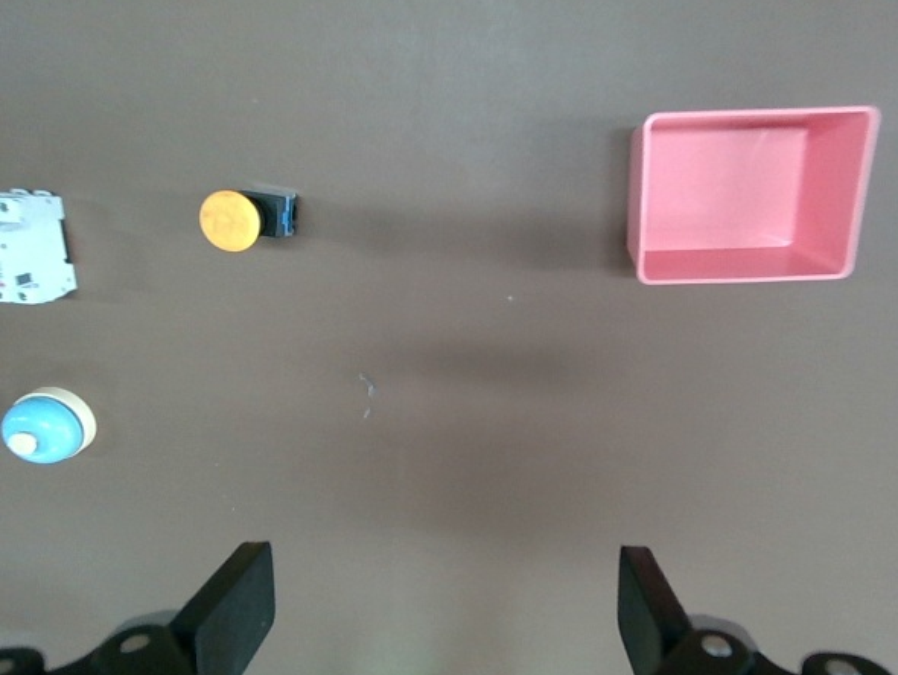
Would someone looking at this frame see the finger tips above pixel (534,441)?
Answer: no
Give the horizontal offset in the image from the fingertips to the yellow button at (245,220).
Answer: 14.5 cm to the left
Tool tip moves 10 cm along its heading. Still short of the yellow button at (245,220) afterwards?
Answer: yes
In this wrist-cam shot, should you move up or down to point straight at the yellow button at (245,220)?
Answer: up
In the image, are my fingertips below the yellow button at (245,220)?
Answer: yes
